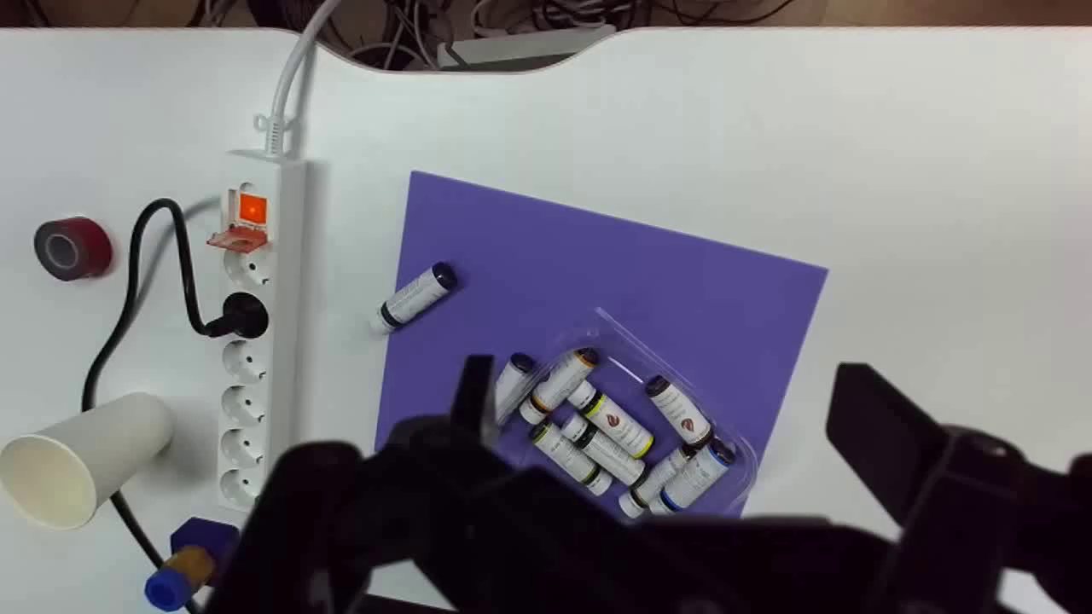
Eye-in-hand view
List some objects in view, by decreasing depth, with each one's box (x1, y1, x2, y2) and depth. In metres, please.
1. blue and brown cylinder: [144, 518, 239, 611], 0.611 m
2. small white bottle: [619, 446, 694, 518], 0.523 m
3. red tape roll: [34, 217, 113, 281], 0.518 m
4. small white bottle: [530, 421, 613, 496], 0.513 m
5. clear plastic tray: [493, 309, 758, 520], 0.510 m
6. small white bottle: [561, 414, 645, 486], 0.507 m
7. white paper cup: [0, 392, 173, 530], 0.506 m
8. small white bottle: [568, 380, 654, 459], 0.499 m
9. black power plug: [205, 293, 269, 339], 0.496 m
10. small white bottle: [645, 375, 713, 448], 0.490 m
11. small white bottle: [531, 348, 599, 413], 0.488 m
12. small white bottle: [370, 262, 458, 334], 0.486 m
13. purple sheet: [376, 172, 827, 458], 0.485 m
14. white power strip: [210, 151, 306, 512], 0.475 m
15. small white bottle: [659, 438, 735, 511], 0.470 m

